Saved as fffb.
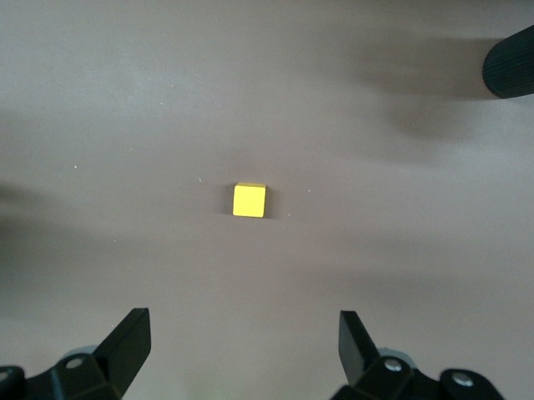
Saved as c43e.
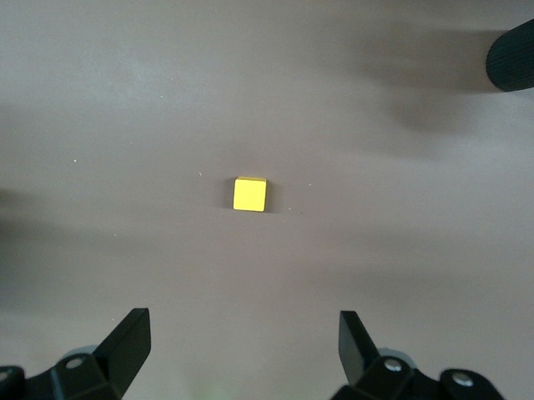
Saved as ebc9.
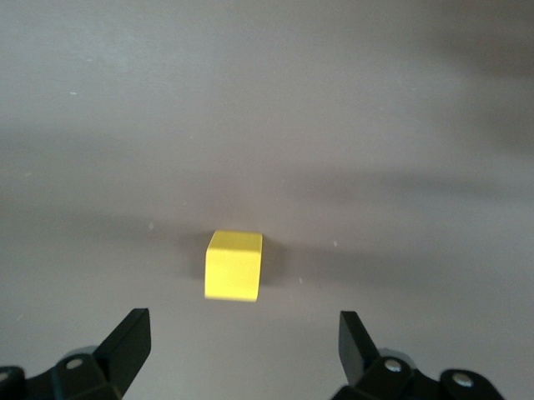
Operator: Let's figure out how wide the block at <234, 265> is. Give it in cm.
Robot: 5.1 cm
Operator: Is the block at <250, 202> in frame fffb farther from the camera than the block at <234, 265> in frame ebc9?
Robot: yes
